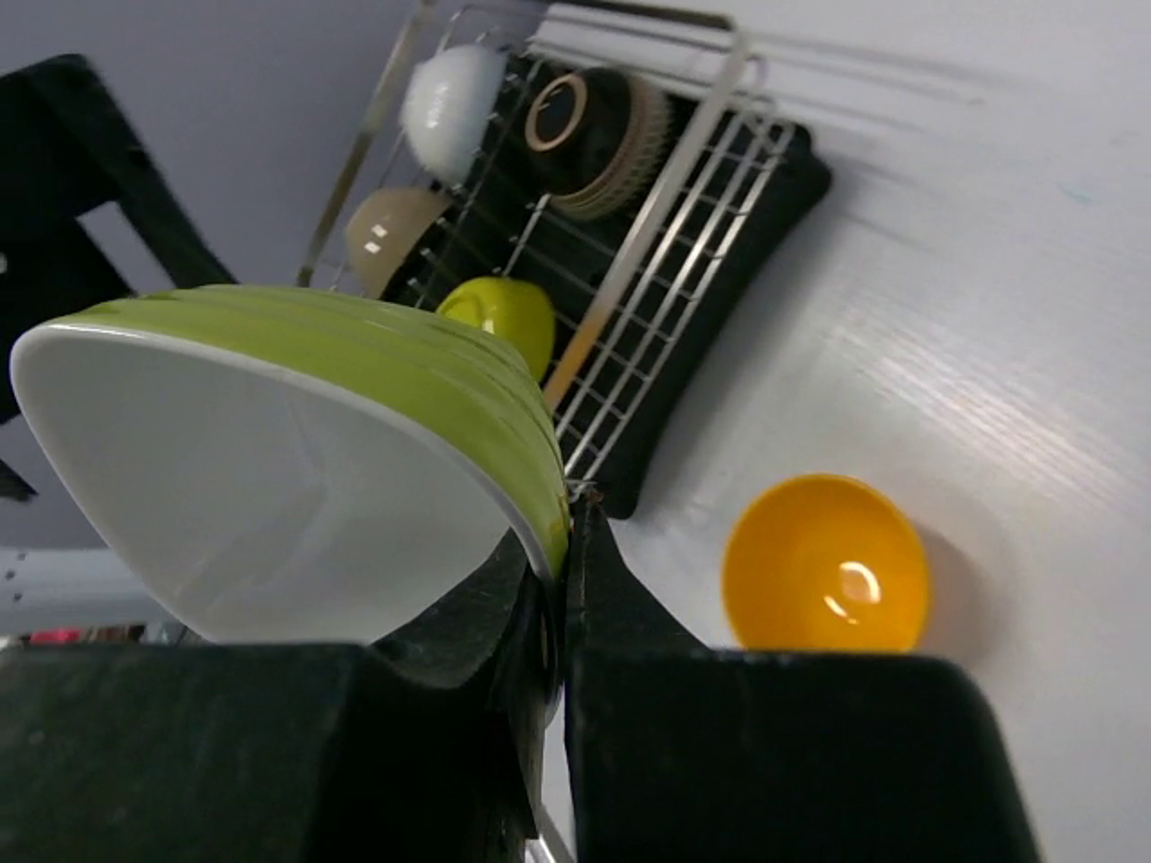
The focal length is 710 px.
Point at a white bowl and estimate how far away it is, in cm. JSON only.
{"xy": [450, 94], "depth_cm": 56.4}
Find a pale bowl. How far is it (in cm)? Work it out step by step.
Location: (387, 225)
Edges: (352, 275), (416, 188)
Size in pixels = √((416 - 352)² + (275 - 188)²) = 108 px
Actual size ≈ 9.1 cm
Distance from the camera = focal length · actual size / size in pixels = 710 · 9.1 / 108 = 59.8 cm
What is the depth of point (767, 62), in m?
0.52
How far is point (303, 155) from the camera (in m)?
0.73
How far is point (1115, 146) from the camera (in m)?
0.35
